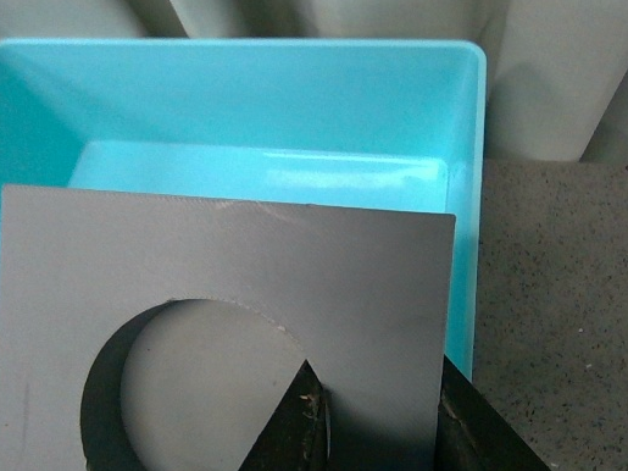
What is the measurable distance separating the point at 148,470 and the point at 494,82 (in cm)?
31.0

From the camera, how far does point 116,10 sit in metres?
0.303

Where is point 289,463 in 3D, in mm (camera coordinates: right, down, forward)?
(-3, 32, 67)

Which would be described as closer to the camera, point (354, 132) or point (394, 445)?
point (394, 445)

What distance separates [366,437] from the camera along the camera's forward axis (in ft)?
0.275

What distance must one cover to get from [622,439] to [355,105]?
0.824 feet

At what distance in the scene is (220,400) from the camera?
101mm

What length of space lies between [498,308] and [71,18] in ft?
1.057

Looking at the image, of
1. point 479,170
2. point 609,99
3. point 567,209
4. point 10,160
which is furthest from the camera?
point 10,160

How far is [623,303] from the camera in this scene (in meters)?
0.290

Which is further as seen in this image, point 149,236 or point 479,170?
point 479,170

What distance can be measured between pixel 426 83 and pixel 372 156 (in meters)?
0.080

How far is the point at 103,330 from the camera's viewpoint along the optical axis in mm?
93

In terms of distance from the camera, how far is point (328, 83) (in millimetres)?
306

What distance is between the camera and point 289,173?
0.368m

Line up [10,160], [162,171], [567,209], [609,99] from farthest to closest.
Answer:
[162,171] → [10,160] → [567,209] → [609,99]

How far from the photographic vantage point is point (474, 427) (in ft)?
0.240

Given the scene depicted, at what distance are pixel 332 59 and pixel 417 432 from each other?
248mm

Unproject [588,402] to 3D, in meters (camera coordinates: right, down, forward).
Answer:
(0.157, 0.096, 0.270)

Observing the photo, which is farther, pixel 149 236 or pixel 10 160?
pixel 10 160

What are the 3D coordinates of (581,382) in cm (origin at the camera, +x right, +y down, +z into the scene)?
(15.6, 8.6, 27.5)

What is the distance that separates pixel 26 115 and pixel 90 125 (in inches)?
1.89

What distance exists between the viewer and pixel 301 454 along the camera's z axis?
6.8 centimetres
